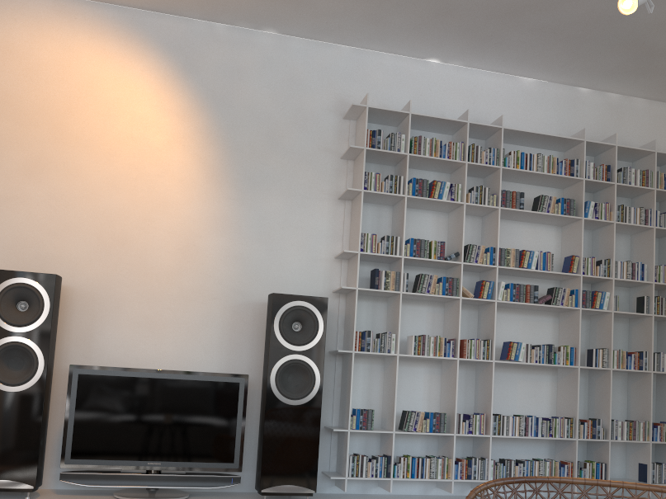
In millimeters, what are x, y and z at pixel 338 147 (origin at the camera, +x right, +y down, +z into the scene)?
(34, -560, 4095)

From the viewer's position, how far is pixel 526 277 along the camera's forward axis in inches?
166

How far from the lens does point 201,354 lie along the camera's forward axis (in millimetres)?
3748

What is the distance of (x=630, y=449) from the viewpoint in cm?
414

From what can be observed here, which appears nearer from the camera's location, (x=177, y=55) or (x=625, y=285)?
(x=177, y=55)

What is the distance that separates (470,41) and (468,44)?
0.03 meters

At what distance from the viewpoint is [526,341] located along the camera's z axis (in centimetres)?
415

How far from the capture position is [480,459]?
379 cm

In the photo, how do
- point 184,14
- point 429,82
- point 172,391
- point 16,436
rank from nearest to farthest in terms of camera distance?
point 16,436
point 172,391
point 184,14
point 429,82

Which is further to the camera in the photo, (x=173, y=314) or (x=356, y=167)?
(x=356, y=167)

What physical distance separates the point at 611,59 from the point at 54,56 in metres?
2.97

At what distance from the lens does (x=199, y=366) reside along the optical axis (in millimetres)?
3735

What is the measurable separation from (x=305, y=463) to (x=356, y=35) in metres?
2.29

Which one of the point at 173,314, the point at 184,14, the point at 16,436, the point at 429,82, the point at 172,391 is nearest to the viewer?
the point at 16,436

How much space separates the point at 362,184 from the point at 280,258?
0.59 m

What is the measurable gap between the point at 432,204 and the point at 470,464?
142cm

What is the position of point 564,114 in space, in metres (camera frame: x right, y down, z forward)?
(1.40, -0.82, 4.44)

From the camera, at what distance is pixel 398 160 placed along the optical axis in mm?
4037

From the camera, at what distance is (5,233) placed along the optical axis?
3.65m

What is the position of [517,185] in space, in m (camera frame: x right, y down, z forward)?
(1.09, -0.37, 4.30)

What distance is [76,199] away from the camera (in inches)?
147

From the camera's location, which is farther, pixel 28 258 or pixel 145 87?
pixel 145 87

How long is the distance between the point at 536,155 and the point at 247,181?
5.30 feet
